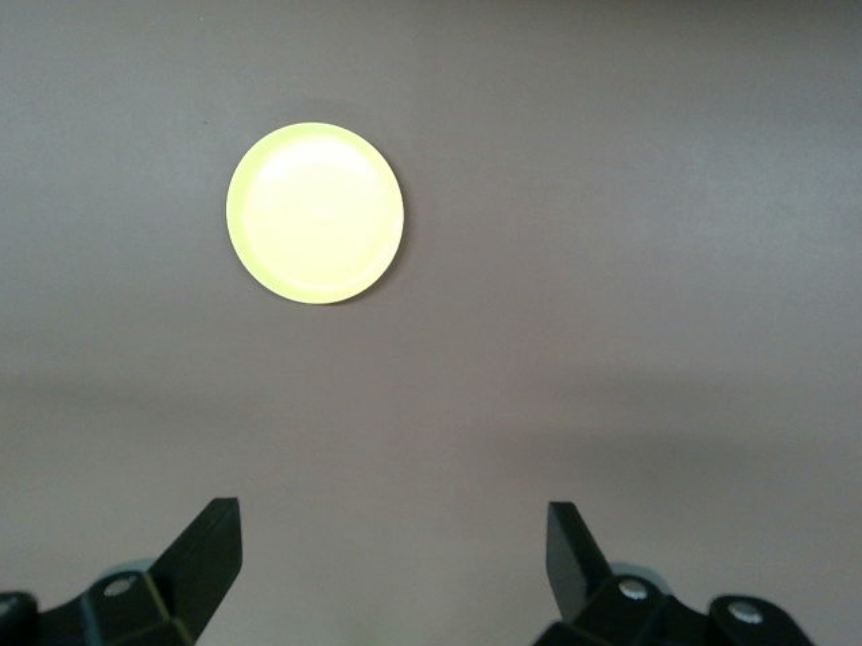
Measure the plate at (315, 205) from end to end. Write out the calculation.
Physical span ≈ 18.5 cm
Endpoints: (315, 123), (315, 303)
Apparent span = 303 - 123 = 180 px
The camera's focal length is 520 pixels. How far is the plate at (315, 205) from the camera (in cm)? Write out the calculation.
Depth = focal length * physical span / apparent span = 520 * 18.5 / 180 = 53.4 cm
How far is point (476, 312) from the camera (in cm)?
56.8
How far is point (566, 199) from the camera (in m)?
0.547
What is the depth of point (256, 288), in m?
0.568
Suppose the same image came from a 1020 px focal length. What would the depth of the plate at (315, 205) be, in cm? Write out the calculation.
Depth = focal length * physical span / apparent span = 1020 * 18.5 / 180 = 104.8 cm
